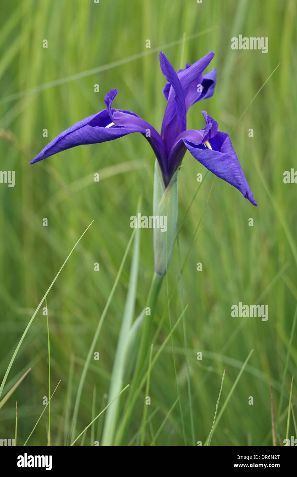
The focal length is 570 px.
How long is the green bud sheath @ (x=168, y=218) please in centimetres?
6.1 centimetres
Determine whether the green bud sheath @ (x=168, y=218) is narrower than 3 centimetres.
yes
Range to the green flower stem @ (x=141, y=355) in centimetres?
30.1 centimetres
From the camera's point of view, which is nearer: the upright purple petal @ (x=189, y=94) or the drooping purple petal @ (x=105, y=132)?
the drooping purple petal
How long is the drooping purple petal @ (x=105, y=132) at its longest point in centimetres?
6.4 centimetres
